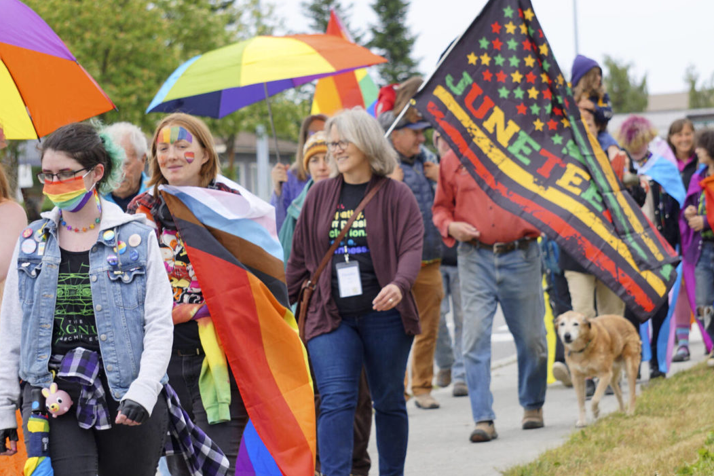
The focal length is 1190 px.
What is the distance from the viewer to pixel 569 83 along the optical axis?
868 centimetres

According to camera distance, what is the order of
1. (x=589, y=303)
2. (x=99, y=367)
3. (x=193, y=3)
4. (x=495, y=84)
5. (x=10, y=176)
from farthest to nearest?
(x=193, y=3), (x=589, y=303), (x=495, y=84), (x=10, y=176), (x=99, y=367)

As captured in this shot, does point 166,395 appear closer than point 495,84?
Yes

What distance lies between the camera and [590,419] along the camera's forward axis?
895 cm

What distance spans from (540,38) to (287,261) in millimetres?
2313

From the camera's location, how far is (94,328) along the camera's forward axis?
13.7ft

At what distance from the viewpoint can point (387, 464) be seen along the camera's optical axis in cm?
659

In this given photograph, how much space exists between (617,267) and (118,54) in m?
27.3

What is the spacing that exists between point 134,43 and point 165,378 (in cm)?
2988

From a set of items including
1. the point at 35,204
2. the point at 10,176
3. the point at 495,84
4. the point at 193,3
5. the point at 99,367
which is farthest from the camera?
the point at 193,3

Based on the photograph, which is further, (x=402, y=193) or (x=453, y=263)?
(x=453, y=263)

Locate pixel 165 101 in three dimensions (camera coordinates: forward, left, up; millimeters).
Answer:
(7738, 1234, 881)

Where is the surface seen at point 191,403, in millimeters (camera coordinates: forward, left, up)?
(5219, 725, -724)

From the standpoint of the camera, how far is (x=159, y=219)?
5.25m

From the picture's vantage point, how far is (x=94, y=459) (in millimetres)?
4124

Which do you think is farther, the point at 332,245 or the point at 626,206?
the point at 626,206

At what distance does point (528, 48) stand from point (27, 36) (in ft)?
12.9

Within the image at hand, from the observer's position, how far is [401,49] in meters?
67.0

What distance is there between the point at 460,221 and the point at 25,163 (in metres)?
22.4

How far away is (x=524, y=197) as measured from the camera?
7885 millimetres

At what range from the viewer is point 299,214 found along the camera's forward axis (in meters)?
6.92

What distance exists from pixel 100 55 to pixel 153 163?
2906cm

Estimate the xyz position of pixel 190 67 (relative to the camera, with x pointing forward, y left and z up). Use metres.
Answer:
(7.87, 1.09, 1.12)
